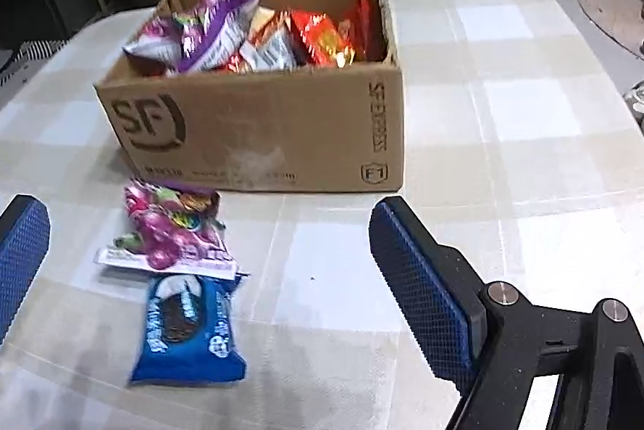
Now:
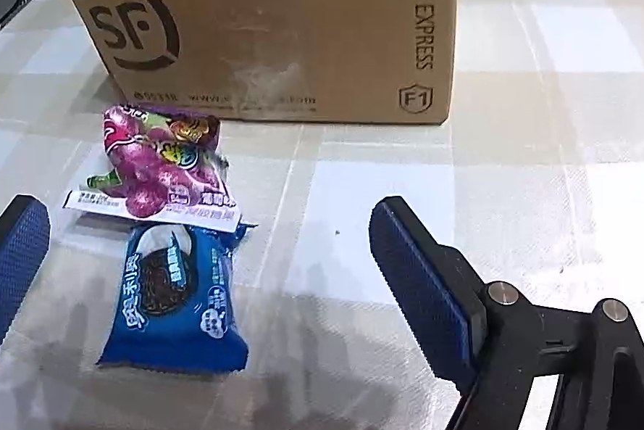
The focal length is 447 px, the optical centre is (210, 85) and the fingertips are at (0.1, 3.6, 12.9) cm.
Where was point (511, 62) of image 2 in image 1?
[460, 136]
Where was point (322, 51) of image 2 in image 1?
[300, 139]
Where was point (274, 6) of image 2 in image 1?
[262, 107]
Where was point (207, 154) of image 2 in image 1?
[209, 220]
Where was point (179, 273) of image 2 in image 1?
[192, 311]
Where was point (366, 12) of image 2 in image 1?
[333, 111]
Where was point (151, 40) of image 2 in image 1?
[162, 128]
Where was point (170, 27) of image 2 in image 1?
[178, 119]
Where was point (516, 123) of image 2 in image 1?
[460, 188]
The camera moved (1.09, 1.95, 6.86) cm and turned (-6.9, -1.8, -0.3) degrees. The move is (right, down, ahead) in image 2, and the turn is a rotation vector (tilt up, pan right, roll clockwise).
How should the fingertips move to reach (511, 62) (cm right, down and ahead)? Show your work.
In image 1: (460, 136)
Lens distortion: too large to triangulate
Depth ~ 25.9 cm
Right of the camera ~ 21.0 cm
Down from the camera ~ -1.6 cm
From the fingertips = (right, down, depth) - fingertips = (21.0, -1.6, 25.9) - (0.1, 3.6, 12.9) = (20.9, -5.2, 13.0) cm
Would closing now pinch that exact spot? no
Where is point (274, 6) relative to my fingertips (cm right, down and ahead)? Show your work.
In image 1: (262, 107)
Lens distortion: small
With the camera's turn undone = (262, 107) rotated by (6.9, 1.8, 0.3) degrees = (276, 53)
Disparity in y = 53 - 6 = 47 px
Pixels from centre = 53 - 85 = -32 px
Depth = (focal length * move down - pixels from centre * move ahead) / disparity = (447 * 1.95 - (-32) * 6.86) / 47 = (871.65 - (-219.52)) / 47 = 1091.17 / 47 = 23.2 cm
Right of the camera = (x - centre x) * depth / focal length = (274 - 210) * 23.2 / 447 = 3.3 cm
Down from the camera = (y - centre y) * depth / focal length = (6 - 85) * 23.2 / 447 = -4.1 cm
From the fingertips = (right, down, depth) - fingertips = (3.3, -4.1, 23.2) - (0.1, 3.6, 12.9) = (3.2, -7.7, 10.3) cm
Would closing now pinch that exact spot? no
